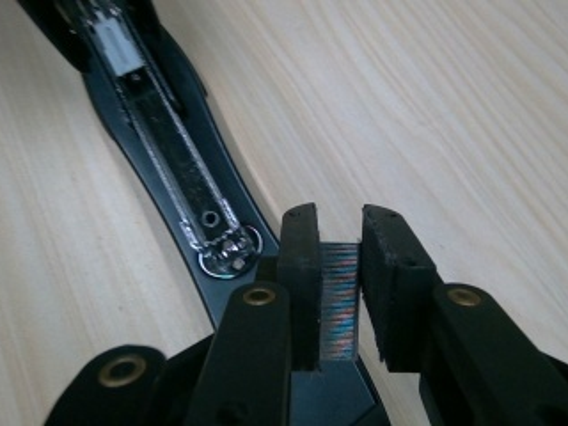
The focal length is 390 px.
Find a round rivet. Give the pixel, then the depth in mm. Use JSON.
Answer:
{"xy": [228, 254], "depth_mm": 165}

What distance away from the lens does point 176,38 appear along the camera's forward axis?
21.9 centimetres

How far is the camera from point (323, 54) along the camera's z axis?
0.698 ft

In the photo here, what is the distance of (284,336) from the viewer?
0.061 m

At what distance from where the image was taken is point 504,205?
185 mm

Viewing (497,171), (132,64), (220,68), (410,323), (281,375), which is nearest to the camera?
(281,375)

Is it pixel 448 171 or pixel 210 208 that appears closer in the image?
pixel 210 208

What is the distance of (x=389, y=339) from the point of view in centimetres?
7.6

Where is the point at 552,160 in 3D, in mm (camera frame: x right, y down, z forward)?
(139, -27, 190)

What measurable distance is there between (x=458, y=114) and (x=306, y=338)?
0.555 feet

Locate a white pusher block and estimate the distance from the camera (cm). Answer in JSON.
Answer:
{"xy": [121, 48], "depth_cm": 16.7}

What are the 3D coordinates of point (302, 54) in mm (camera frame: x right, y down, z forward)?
(11, -88, 213)

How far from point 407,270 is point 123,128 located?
159 mm

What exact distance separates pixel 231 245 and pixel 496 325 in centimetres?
11.9

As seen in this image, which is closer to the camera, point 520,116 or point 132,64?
point 132,64

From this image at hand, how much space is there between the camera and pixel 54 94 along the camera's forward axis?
0.212 metres

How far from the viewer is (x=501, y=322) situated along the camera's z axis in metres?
0.062

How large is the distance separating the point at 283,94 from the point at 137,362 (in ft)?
0.562

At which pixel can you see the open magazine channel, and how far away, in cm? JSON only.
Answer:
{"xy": [171, 160], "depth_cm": 17.0}

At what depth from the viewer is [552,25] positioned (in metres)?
0.213
